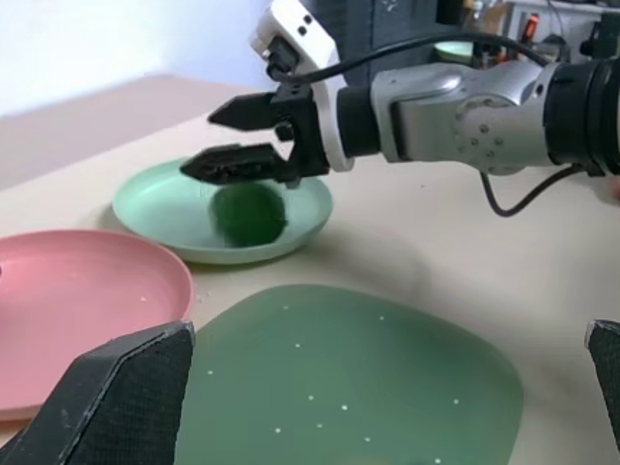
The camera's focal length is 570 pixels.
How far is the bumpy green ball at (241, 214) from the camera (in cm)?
49.8
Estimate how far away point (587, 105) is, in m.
0.308
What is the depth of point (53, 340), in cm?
35.6
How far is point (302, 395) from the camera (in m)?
0.328
